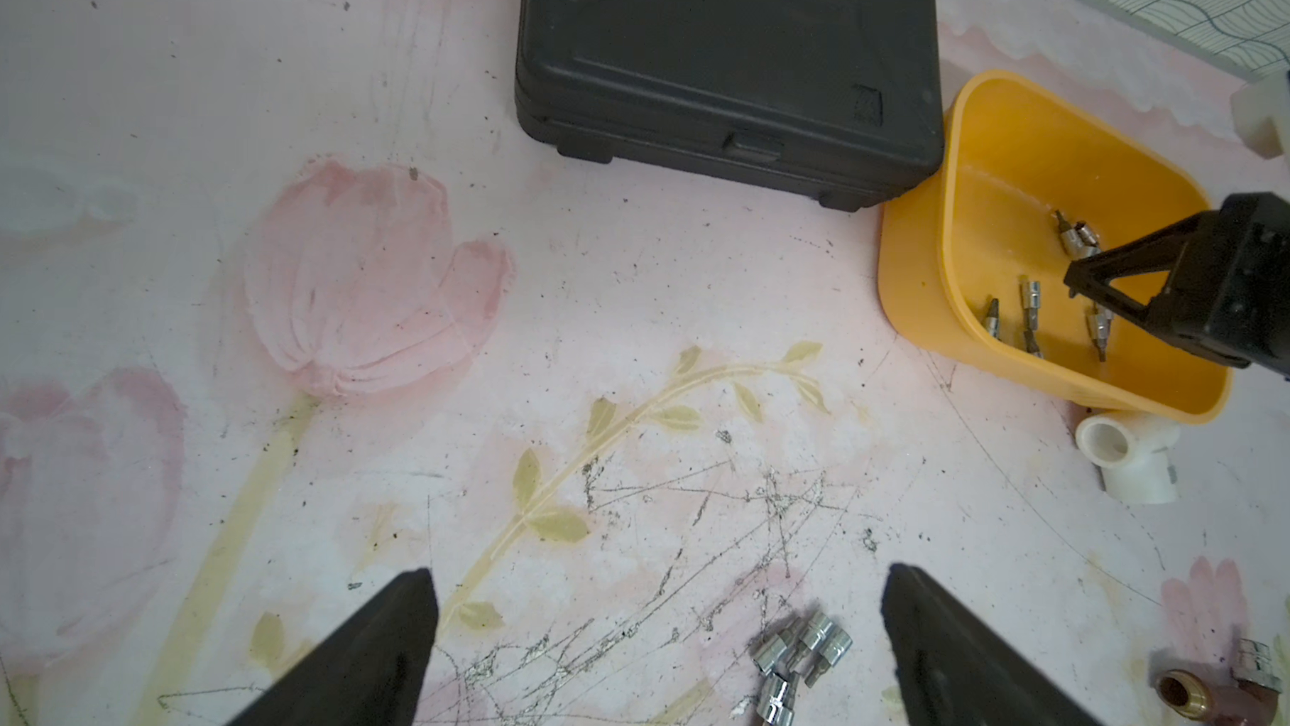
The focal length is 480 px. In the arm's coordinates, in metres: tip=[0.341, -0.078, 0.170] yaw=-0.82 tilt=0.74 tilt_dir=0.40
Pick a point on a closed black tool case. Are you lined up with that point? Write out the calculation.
Closed black tool case: at (723, 43)
Spot straight below the gripper: (569, 504)
Offset right in the picture: about 0.057 m
Offset up in the picture: about 0.199 m
Picture right, in the arm's axes = (cos(yaw), sin(yaw)) = (cos(-0.82), sin(-0.82)) = (0.682, -0.731)
Picture up, in the arm's axes = (-sin(yaw), cos(yaw)) = (0.731, 0.682)
Move = offset right * picture right + offset up * picture up = 0.057 * (0.682, -0.731) + 0.199 * (0.731, 0.682) = (0.184, 0.094) m
New position = tip + move = (0.341, -0.078) + (0.184, 0.094) = (0.525, 0.016) m
Length of the move = sqrt(0.184^2 + 0.094^2) = 0.207 m
Lined up (within 0.02 m)? 0.207 >= 0.02, so no
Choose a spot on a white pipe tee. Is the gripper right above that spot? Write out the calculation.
White pipe tee: at (1126, 458)
Spot straight below the gripper: (569, 504)
Offset right in the picture: about 0.364 m
Offset up in the picture: about 0.015 m
Picture right, in the arm's axes = (cos(yaw), sin(yaw)) = (cos(-0.82), sin(-0.82)) = (0.682, -0.731)
Picture up, in the arm's axes = (-sin(yaw), cos(yaw)) = (0.731, 0.682)
Move = offset right * picture right + offset up * picture up = 0.364 * (0.682, -0.731) + 0.015 * (0.731, 0.682) = (0.259, -0.256) m
New position = tip + move = (0.341, -0.078) + (0.259, -0.256) = (0.600, -0.334) m
Length of the move = sqrt(0.259^2 + (-0.256)^2) = 0.364 m
Lined up (within 0.02 m)? 0.364 >= 0.02, so no
